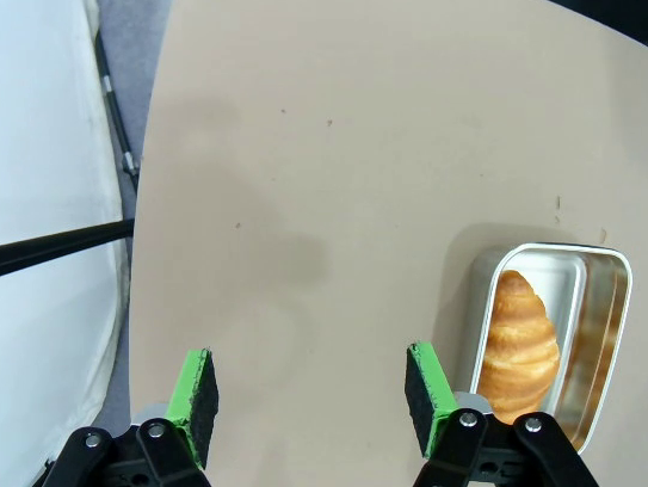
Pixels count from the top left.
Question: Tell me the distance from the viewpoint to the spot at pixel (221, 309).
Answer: 0.312 m.

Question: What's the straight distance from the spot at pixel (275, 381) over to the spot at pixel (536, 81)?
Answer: 0.315 m.

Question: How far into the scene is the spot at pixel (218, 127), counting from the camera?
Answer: 0.295 m.

